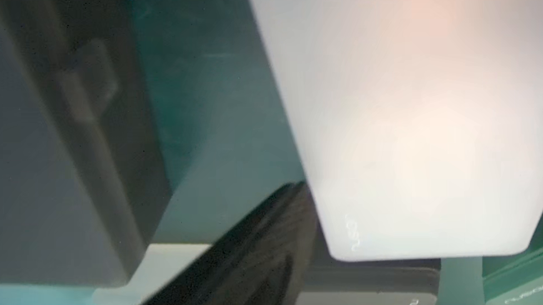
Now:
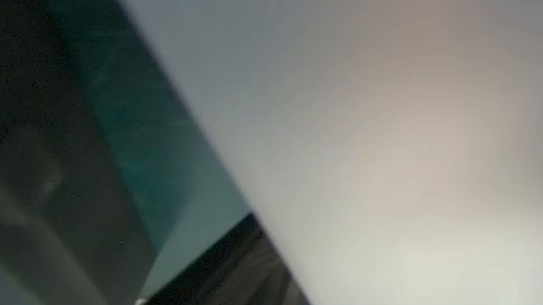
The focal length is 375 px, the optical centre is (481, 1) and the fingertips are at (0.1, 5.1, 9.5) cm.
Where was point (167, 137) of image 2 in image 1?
[196, 70]
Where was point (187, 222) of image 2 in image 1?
[203, 159]
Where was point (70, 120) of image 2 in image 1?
[122, 46]
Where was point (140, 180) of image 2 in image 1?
[167, 114]
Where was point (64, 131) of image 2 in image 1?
[119, 54]
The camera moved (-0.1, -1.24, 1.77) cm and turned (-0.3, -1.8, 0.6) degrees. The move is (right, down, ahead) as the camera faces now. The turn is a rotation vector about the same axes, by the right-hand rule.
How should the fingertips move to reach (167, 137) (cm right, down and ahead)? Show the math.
Match in image 1: (196, 70)
Lens distortion: small
Corrected for the turn = (196, 70) rotated by (0.3, 1.8, -0.6) degrees = (215, 69)
Shift in y = 69 - 137 = -68 px
Pixels from centre = 69 - 1 = 68 px
Depth = (focal length * move down - pixels from centre * move ahead) / shift = (375 * (-1.24) - 68 * 1.77) / (-68) = (-465 - 120.36) / (-68) = -585.36 / (-68) = 8.6 cm
Right of the camera ~ -7.2 cm
Down from the camera ~ 2.9 cm
From the fingertips = (right, down, depth) - fingertips = (-7.2, 2.9, 8.6) - (0.1, 5.1, 9.5) = (-7.3, -2.2, -0.9) cm
If I closed now, would that point be between the fingertips? no
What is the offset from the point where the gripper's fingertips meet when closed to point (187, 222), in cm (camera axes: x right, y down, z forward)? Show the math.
Match in image 1: (203, 159)
Lens distortion: small
Corrected for the turn = (203, 159) rotated by (0.3, 1.8, -0.6) degrees = (223, 156)
Shift in y = 156 - 222 = -66 px
Pixels from centre = 156 - 1 = 155 px
Depth = (focal length * move down - pixels from centre * move ahead) / shift = (375 * (-1.24) - 155 * 1.77) / (-66) = (-465 - 274.35) / (-66) = -739.35 / (-66) = 11.2 cm
Right of the camera ~ -8.8 cm
Down from the camera ~ 6.2 cm
From the fingertips = (right, down, depth) - fingertips = (-8.8, 6.2, 11.2) - (0.1, 5.1, 9.5) = (-8.9, 1.1, 1.7) cm
If I closed now, would that point be between the fingertips? no
